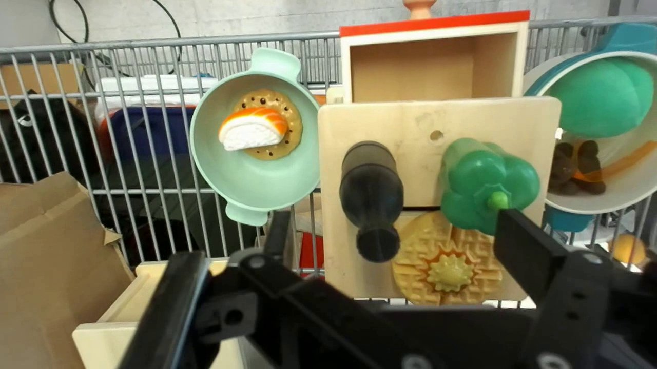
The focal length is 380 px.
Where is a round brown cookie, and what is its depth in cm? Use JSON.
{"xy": [277, 146], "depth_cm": 34.5}
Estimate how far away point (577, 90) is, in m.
0.280
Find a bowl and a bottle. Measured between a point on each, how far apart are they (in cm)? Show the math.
Bowl: at (251, 184), depth: about 35.2 cm
Bottle: at (372, 189), depth: about 18.2 cm
Offset in the image plane: about 9.3 cm
Depth offset = 35.2 - 18.2 = 17.0 cm
Total distance = sqrt(offset in the image plane^2 + depth offset^2) = sqrt(9.3^2 + 17.0^2) = 19.4 cm
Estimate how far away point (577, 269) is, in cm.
11.0
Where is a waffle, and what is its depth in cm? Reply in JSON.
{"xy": [446, 266], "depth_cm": 24.2}
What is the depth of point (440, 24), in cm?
22.9
